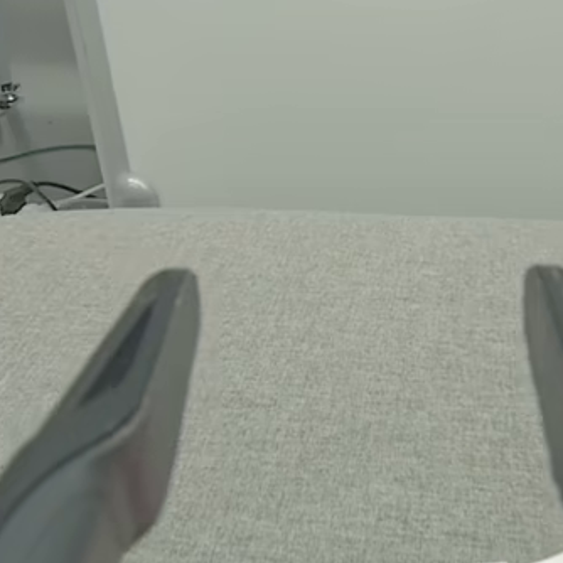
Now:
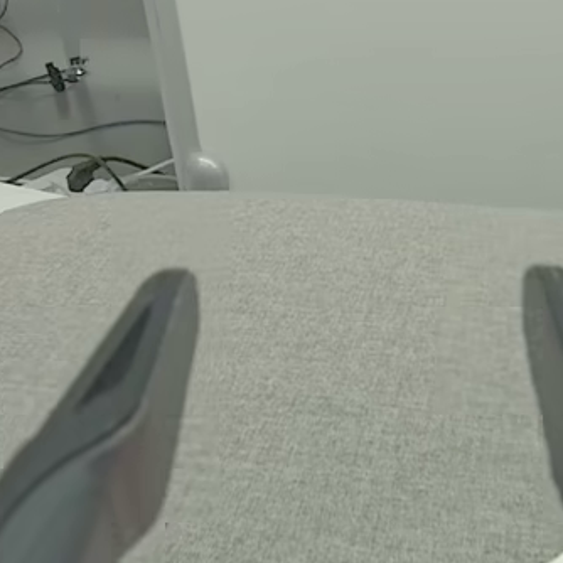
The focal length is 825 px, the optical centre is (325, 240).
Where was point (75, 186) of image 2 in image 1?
[6, 210]
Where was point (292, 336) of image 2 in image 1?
[207, 337]
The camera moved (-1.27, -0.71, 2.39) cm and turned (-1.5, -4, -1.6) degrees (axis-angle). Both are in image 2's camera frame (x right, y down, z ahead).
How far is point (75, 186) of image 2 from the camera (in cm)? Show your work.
Same point in image 1: (6, 210)
Lens distortion: small
Without the rotation = (6, 210) rotated by (1.5, 4, 1.6) degrees = (71, 181)
Shift in y = 181 - 186 = -5 px, too small to triangulate
Depth by eye ~ 111.8 cm
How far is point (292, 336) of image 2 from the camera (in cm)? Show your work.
Same point in image 1: (207, 337)
Lens distortion: small
Without the rotation = (207, 337) rotated by (1.5, 4, 1.6) degrees = (263, 312)
Shift in x = 263 - 292 = -29 px
Pixels from centre = 263 - 325 = -62 px
Depth = (focal length * move right - pixels from centre * move ahead) / shift = (825 * (-1.27) - (-62) * 2.39) / (-29) = (-1047.75 - (-148.18)) / (-29) = -899.57 / (-29) = 31.0 cm
